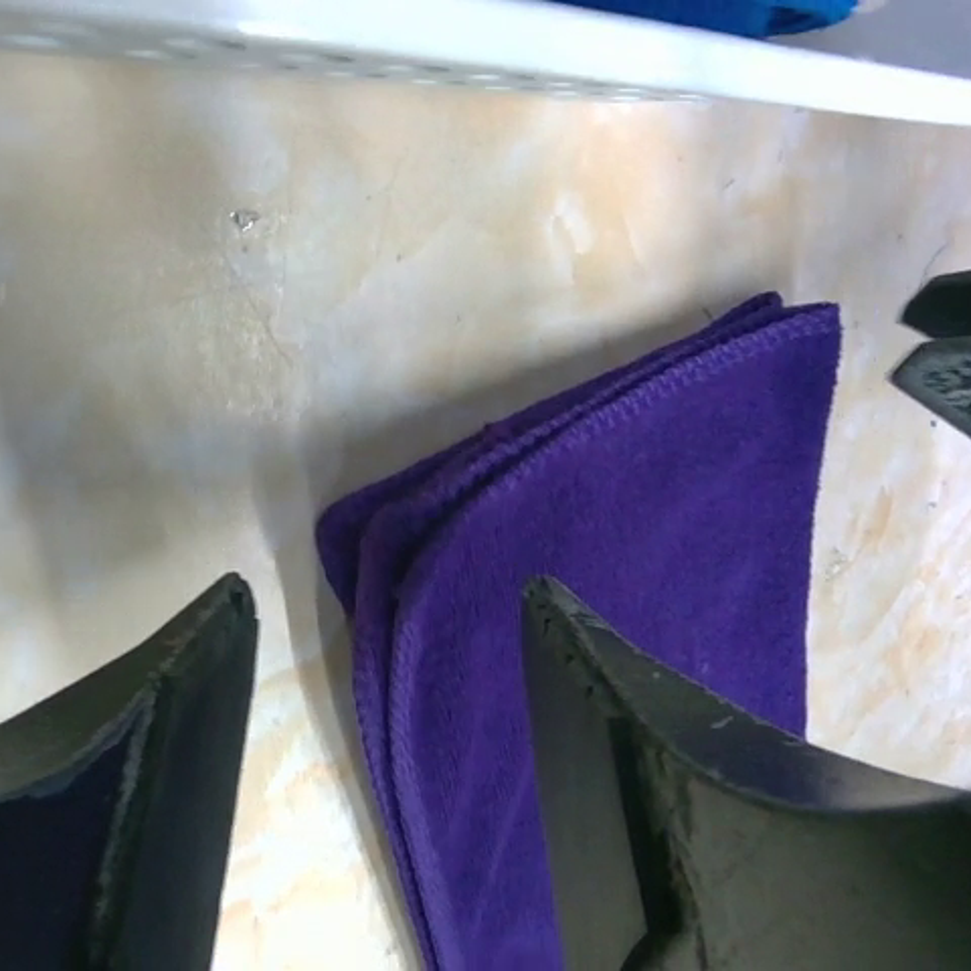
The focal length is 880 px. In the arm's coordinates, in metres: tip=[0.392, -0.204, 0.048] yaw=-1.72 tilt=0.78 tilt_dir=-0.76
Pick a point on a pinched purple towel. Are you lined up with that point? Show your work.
Pinched purple towel: at (632, 494)
Where the gripper would land if lowered vertically: (306, 545)
Gap right in the image ≈ 0.076 m
Gap up in the image ≈ 0.003 m
Image right, in the arm's axes = (cos(yaw), sin(yaw)) = (cos(-1.72), sin(-1.72)) = (-0.149, -0.989)
Image up, in the arm's axes = (-sin(yaw), cos(yaw)) = (0.989, -0.149)
Move = gap right · image right + gap up · image up = 0.076 · (-0.149, -0.989) + 0.003 · (0.989, -0.149) = (-0.008, -0.076) m
Target = tip + move = (0.392, -0.204) + (-0.008, -0.076) = (0.384, -0.280) m
Length of the move = √((-0.008)² + (-0.076)²) = 0.076 m
Lined up (within 0.02 m)? 0.076 ≥ 0.02, so no
